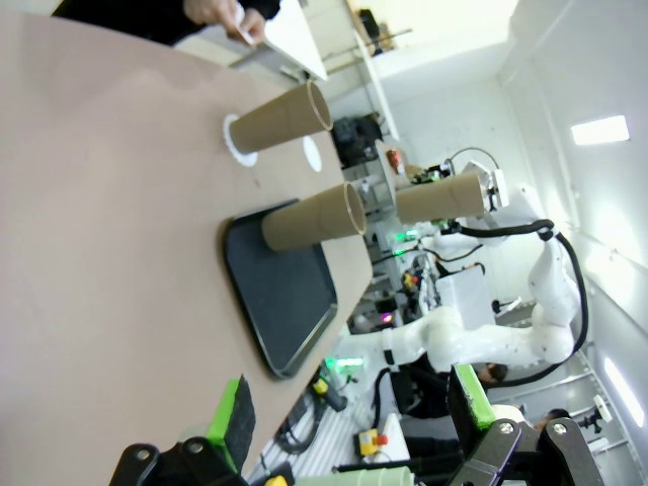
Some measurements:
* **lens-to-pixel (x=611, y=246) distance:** 2858 mm
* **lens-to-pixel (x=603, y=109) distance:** 2313 mm
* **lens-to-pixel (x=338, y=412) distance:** 1041 mm
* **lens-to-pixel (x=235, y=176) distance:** 582 mm
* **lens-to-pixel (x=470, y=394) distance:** 109 mm
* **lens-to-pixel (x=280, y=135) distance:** 572 mm
